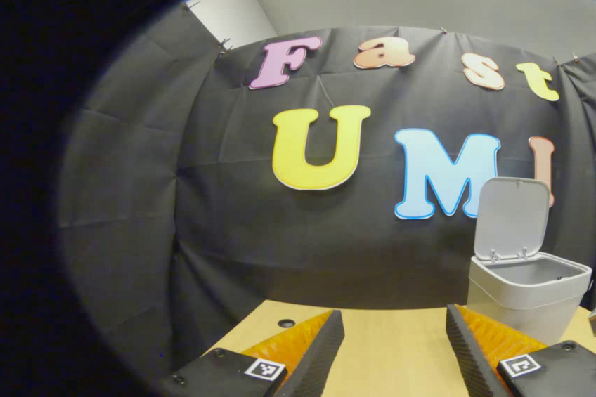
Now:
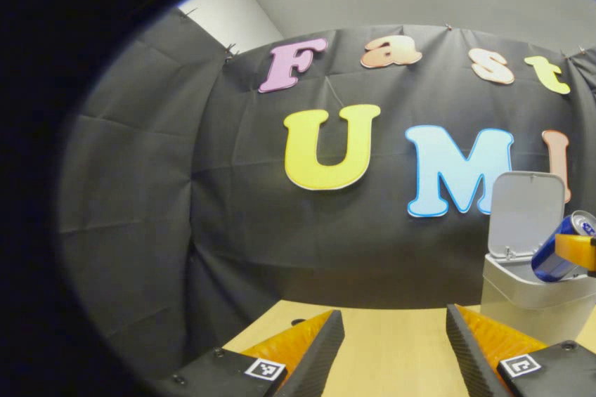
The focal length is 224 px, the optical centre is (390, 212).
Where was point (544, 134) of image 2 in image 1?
[531, 140]
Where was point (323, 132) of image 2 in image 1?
[312, 131]
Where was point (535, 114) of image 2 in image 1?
[523, 121]
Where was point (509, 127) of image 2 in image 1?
[497, 132]
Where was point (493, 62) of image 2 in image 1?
[484, 68]
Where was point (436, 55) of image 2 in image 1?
[429, 58]
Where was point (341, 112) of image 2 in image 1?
[332, 112]
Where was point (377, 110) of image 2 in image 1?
[367, 111]
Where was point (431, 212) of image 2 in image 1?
[418, 214]
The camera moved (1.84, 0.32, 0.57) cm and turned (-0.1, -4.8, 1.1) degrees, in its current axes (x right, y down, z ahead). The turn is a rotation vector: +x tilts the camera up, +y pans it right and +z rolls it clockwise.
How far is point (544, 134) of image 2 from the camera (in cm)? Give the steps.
In image 1: (531, 140)
Lens distortion: too large to triangulate
Depth ≈ 68.1 cm
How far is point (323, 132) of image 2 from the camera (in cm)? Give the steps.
In image 1: (312, 131)
Lens distortion: too large to triangulate
Depth ≈ 69.6 cm
